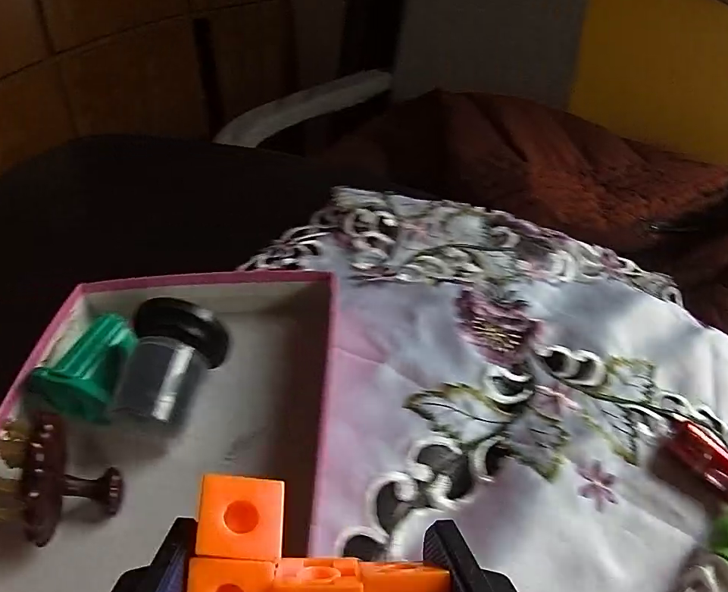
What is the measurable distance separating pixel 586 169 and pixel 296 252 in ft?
1.575

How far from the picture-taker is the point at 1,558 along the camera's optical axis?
158 millimetres

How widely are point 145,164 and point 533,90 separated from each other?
2.238ft

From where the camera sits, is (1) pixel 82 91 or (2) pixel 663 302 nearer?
(2) pixel 663 302

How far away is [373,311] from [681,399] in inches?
8.74

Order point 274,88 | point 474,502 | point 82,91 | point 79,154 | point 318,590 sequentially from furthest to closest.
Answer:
point 274,88 > point 82,91 > point 79,154 > point 474,502 > point 318,590

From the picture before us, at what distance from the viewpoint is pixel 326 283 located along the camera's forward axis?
28.8 centimetres

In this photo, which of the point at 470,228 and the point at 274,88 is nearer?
the point at 470,228

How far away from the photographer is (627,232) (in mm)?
508

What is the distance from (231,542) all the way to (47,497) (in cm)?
12.4

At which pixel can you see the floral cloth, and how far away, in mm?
[507,346], 288 mm

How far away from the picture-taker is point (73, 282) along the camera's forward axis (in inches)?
13.72

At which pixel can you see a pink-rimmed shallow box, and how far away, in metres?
(326, 406), 0.206 metres

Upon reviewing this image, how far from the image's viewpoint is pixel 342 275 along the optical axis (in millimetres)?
337

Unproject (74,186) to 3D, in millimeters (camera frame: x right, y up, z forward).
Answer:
(-368, 165, 520)

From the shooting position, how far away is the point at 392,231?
0.373m

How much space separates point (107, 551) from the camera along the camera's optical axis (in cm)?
17.1

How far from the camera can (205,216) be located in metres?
0.417

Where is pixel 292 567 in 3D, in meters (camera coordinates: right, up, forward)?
(-0.015, -0.059, 0.090)
